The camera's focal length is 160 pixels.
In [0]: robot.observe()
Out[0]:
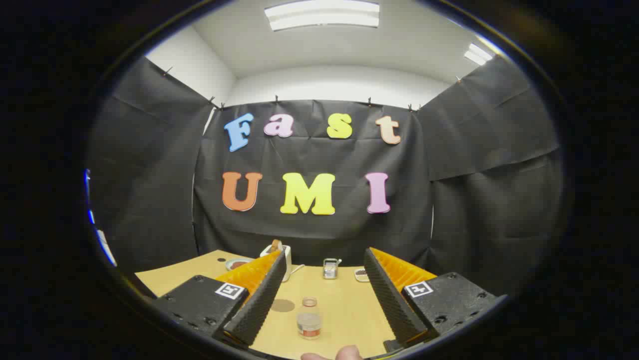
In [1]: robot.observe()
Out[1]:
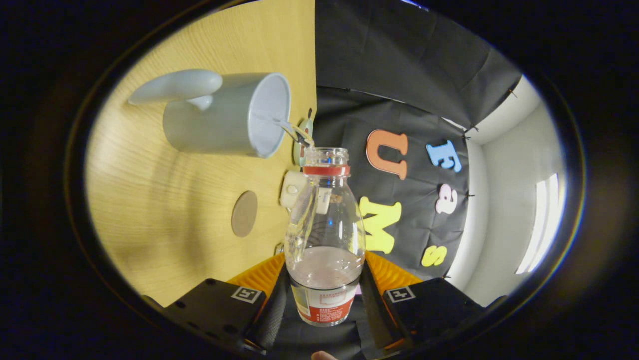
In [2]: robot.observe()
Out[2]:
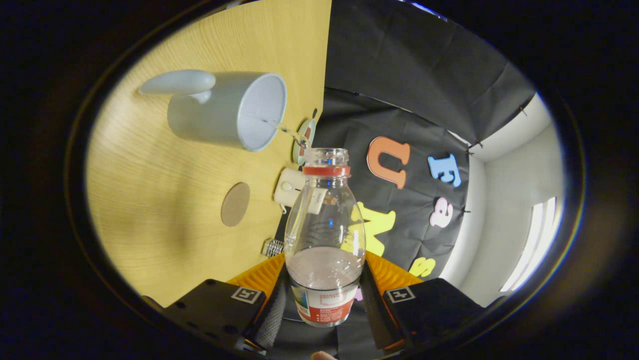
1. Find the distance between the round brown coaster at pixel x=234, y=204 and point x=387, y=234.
Close to 34.6 inches.
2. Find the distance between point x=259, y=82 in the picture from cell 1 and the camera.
About 2.4 inches.
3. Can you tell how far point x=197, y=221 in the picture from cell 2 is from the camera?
It's about 7.5 inches away.
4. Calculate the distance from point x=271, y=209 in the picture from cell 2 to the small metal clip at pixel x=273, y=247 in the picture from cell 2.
Around 6.9 inches, point to point.
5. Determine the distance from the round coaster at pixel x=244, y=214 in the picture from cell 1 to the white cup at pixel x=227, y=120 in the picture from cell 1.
Estimated: 11.1 inches.
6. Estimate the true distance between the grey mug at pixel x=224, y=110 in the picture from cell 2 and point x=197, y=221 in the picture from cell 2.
The distance is about 8.5 inches.
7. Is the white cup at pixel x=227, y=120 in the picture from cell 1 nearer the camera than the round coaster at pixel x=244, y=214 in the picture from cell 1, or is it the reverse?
The white cup is the nearer one.
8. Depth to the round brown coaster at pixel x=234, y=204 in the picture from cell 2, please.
Roughly 11.8 inches from the viewpoint.
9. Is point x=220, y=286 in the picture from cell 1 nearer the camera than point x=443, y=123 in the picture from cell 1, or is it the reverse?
Point x=220, y=286 in the picture from cell 1 is in front.
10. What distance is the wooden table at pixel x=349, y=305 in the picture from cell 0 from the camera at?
About 17.2 inches.
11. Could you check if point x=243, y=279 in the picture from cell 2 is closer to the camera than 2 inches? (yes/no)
no
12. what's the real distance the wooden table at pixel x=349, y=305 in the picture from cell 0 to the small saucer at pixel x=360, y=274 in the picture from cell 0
10.4 inches
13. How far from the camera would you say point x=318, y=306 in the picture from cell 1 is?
Roughly 3.9 inches from the viewpoint.
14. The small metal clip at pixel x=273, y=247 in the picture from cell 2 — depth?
The depth is 21.8 inches.
